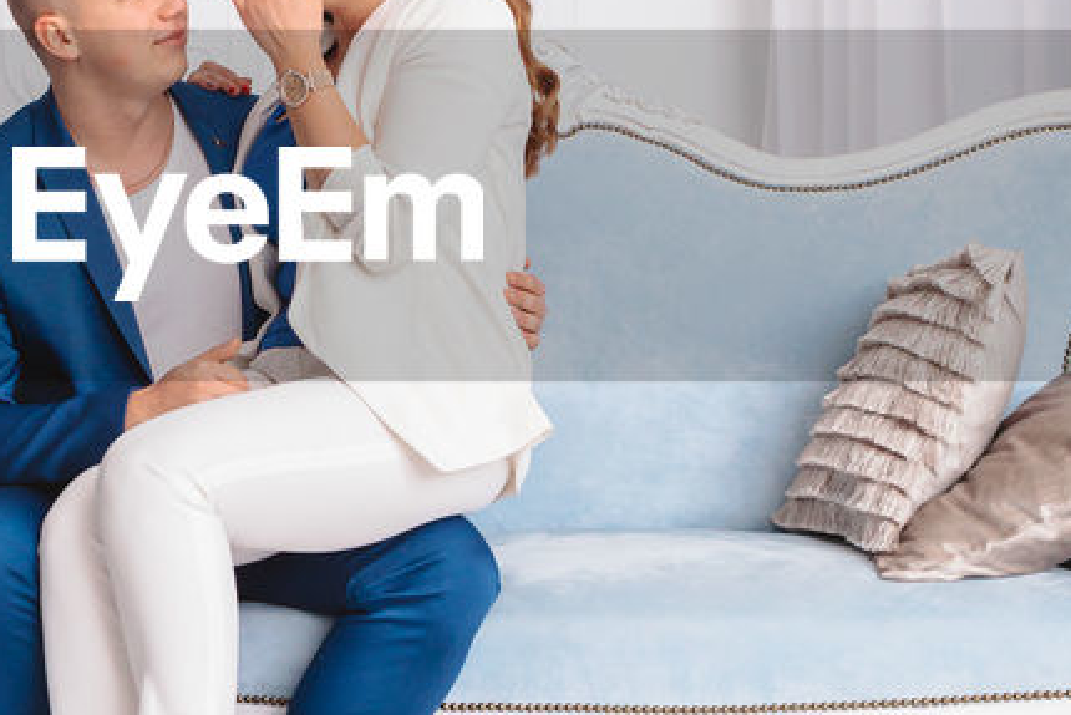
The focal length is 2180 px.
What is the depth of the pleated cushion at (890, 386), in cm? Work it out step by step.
Edge pixels: (993, 248), (845, 543)
Real size ≈ 39.1 cm
Size in pixels = √((993 - 845)² + (543 - 248)²) = 330 px
Distance from the camera = focal length × real size / size in pixels = 2180 × 39.1 / 330 = 258.3 cm
